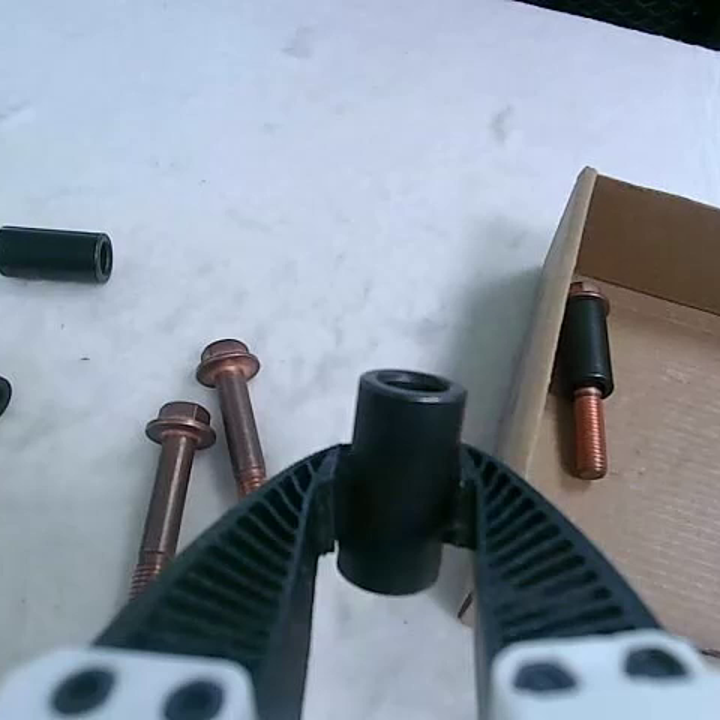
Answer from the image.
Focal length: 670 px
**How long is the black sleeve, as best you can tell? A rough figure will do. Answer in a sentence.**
The real-world length of the black sleeve comes to approximately 4 centimeters.

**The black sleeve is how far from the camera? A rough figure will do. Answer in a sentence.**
The black sleeve appears at a camera distance of 12 centimeters.

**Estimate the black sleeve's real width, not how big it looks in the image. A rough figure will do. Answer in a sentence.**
Width-wise, the black sleeve comes in at 2 centimeters.

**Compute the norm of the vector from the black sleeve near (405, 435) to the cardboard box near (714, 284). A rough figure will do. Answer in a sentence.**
The distance of the black sleeve from the cardboard box is about 19 centimeters.

